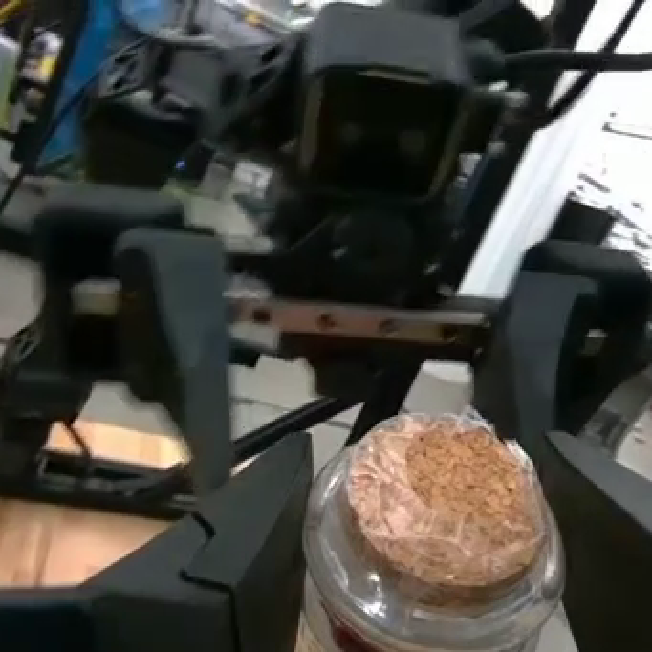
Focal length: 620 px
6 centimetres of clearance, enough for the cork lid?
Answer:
Yep
